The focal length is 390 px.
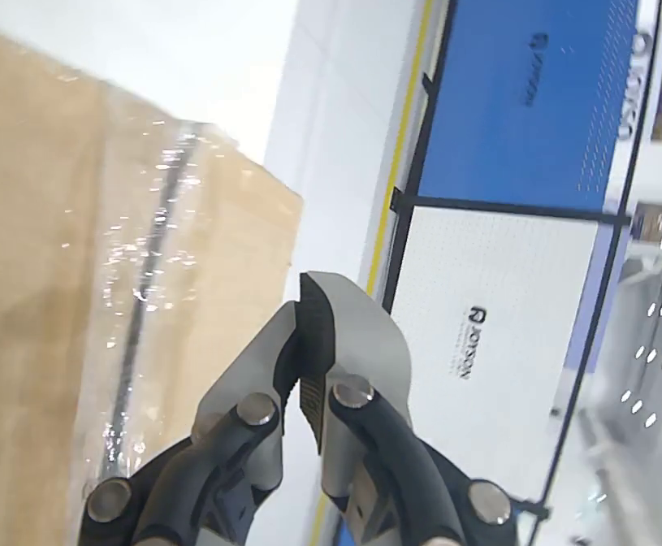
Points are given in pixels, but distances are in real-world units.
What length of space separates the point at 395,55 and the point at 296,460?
2.21 metres

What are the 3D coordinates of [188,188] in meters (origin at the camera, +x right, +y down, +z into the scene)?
(-0.061, -0.034, 0.163)

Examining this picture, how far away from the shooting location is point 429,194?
2419 mm

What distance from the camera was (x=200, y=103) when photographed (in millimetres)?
363

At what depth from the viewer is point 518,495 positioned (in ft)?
6.83

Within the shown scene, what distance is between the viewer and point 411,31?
2212mm

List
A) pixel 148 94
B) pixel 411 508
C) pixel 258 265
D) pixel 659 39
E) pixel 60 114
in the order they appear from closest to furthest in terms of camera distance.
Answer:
pixel 411 508, pixel 60 114, pixel 258 265, pixel 148 94, pixel 659 39

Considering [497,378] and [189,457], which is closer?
[189,457]

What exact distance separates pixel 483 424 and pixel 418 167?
155.0 centimetres

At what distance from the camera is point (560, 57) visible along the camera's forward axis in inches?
82.24

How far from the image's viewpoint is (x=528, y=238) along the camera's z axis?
2.12m

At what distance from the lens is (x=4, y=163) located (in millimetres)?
109

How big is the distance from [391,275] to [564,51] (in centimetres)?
156.3

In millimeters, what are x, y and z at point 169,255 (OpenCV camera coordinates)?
(-69, -6, 162)

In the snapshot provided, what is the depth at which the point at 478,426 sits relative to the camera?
2.20 m

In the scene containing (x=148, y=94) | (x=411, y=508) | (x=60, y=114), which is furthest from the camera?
(x=148, y=94)

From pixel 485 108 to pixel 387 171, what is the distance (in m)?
0.68

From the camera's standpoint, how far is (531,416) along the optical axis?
207.2cm

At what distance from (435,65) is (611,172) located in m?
1.23

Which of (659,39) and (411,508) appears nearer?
(411,508)

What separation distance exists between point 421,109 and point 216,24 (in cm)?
237.8

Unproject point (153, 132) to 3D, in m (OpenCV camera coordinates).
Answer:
(-0.068, -0.052, 0.145)

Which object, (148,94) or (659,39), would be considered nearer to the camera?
(148,94)
